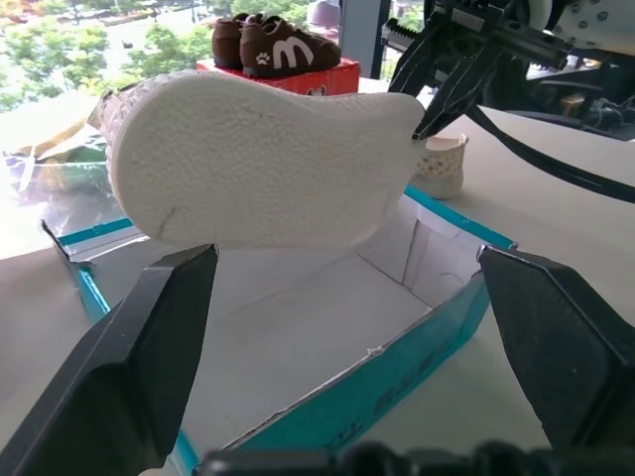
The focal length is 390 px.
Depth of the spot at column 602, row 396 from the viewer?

~6 centimetres

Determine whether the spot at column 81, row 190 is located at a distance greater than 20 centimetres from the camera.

yep

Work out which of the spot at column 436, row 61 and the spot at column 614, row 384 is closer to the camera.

the spot at column 614, row 384

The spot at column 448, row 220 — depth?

~25 centimetres

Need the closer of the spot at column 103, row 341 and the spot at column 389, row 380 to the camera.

the spot at column 103, row 341

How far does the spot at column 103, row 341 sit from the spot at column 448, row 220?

~22 centimetres

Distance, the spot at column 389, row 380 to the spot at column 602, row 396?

~14 centimetres

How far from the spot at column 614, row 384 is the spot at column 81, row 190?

~36 centimetres

